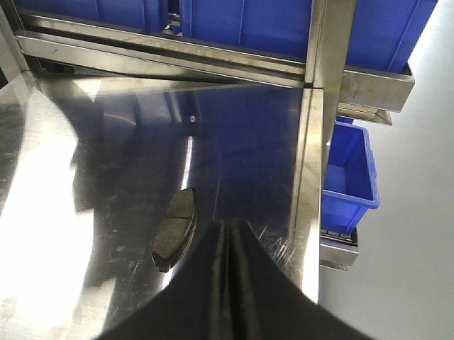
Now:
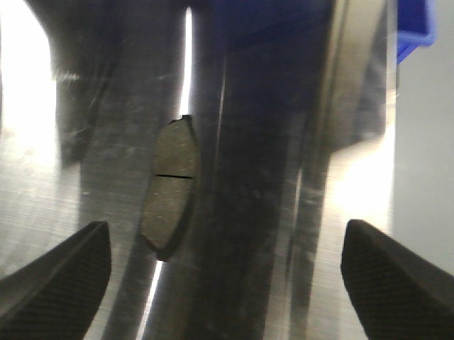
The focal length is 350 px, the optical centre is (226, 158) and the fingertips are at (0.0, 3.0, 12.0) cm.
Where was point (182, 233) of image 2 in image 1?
[181, 251]
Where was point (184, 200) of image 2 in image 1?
[184, 230]
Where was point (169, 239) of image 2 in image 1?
[171, 253]
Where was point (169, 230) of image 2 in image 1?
[172, 247]
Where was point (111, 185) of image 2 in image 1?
[134, 226]
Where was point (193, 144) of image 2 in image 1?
[194, 201]
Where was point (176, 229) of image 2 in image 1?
[177, 247]
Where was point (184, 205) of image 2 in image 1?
[185, 233]
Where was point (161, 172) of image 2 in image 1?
[171, 215]
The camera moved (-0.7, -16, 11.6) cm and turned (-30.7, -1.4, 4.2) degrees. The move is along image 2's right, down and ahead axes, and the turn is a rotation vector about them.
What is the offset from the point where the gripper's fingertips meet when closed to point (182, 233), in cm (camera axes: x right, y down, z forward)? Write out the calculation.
In image 1: (181, 251)
Lens distortion: small
With the camera's turn undone = (181, 251) rotated by (30.7, 1.4, -4.2) degrees = (190, 62)
Parallax in y = 62 - 233 = -171 px
Pixels from centre = 62 - 158 = -96 px
Depth = (focal length * move down - pixels from centre * move ahead) / parallax = (350 * (-16) - (-96) * 11.6) / (-171) = (-5600 - (-1113.6)) / (-171) = -4486.4 / (-171) = 26.2 cm
Right of the camera = (x - centre x) * depth / focal length = (182 - 226) * 26.2 / 350 = -3.3 cm
Down from the camera = (y - centre y) * depth / focal length = (233 - 158) * 26.2 / 350 = 5.6 cm
Offset = (right, down, depth) - fingertips = (-3.3, 5.6, 26.2) - (0.0, 3.0, 12.0) = (-3.3, 2.6, 14.2) cm
Is that point where the fingertips would close? no
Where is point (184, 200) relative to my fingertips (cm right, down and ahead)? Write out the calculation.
In image 1: (184, 230)
Lens distortion: small
With the camera's turn undone = (184, 230) rotated by (30.7, 1.4, -4.2) degrees = (190, 40)
Parallax in y = 40 - 200 = -160 px
Pixels from centre = 40 - 158 = -118 px
Depth = (focal length * move down - pixels from centre * move ahead) / parallax = (350 * (-16) - (-118) * 11.6) / (-160) = (-5600 - (-1368.8)) / (-160) = -4231.2 / (-160) = 26.4 cm
Right of the camera = (x - centre x) * depth / focal length = (184 - 226) * 26.4 / 350 = -3.2 cm
Down from the camera = (y - centre y) * depth / focal length = (200 - 158) * 26.4 / 350 = 3.2 cm
Offset = (right, down, depth) - fingertips = (-3.2, 3.2, 26.4) - (0.0, 3.0, 12.0) = (-3.2, 0.2, 14.4) cm
Is that point where the fingertips would close? no
